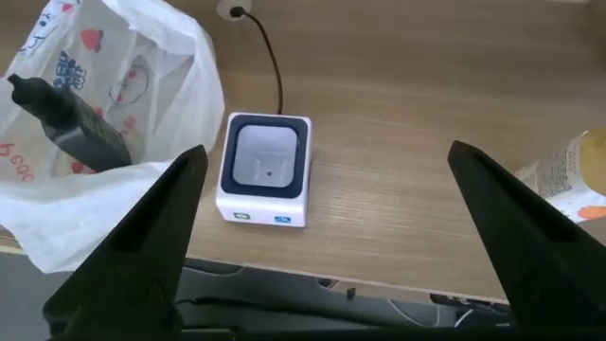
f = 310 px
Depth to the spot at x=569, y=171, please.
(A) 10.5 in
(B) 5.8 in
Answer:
(A)
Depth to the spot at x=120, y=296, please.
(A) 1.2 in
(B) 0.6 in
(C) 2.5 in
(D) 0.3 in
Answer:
(C)
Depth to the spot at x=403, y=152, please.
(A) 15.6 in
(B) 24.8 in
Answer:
(A)
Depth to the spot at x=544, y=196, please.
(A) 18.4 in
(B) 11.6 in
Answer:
(B)
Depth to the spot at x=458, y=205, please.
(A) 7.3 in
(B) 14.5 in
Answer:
(B)
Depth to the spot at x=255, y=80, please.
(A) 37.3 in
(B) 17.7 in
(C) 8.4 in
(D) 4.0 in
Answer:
(B)
